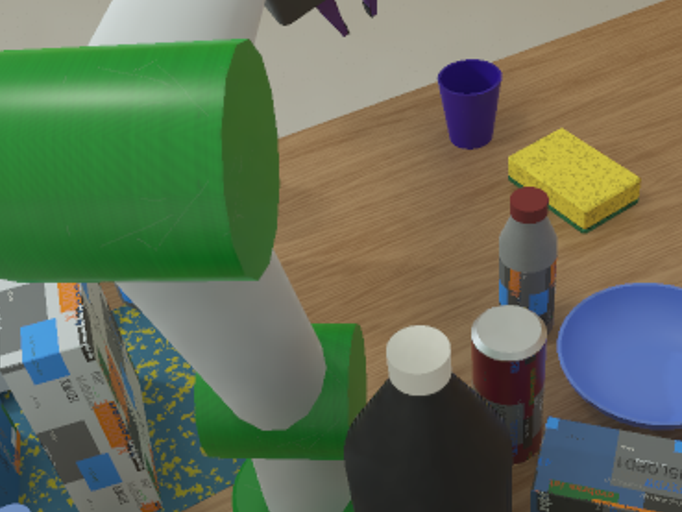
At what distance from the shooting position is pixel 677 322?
838 mm

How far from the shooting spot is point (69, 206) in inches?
13.54

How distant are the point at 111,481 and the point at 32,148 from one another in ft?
1.48

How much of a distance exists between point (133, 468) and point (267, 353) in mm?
280

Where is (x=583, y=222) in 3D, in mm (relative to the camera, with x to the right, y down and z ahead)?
(230, -31, 940)

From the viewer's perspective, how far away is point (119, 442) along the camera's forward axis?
711 mm

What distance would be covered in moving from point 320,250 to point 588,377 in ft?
0.97

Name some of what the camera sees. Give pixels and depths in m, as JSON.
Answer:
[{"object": "sponge", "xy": [575, 180], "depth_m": 0.961}, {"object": "box", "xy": [78, 394], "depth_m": 0.668}, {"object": "cup", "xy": [470, 109], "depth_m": 1.021}]

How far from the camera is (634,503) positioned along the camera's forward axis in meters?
0.64

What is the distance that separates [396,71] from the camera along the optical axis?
2.88 m

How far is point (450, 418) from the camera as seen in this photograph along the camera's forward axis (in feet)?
1.54

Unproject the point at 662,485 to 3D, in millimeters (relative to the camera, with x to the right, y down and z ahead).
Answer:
(212, 151, 647)

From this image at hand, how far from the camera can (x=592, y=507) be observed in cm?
64.7

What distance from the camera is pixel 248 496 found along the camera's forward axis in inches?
28.96
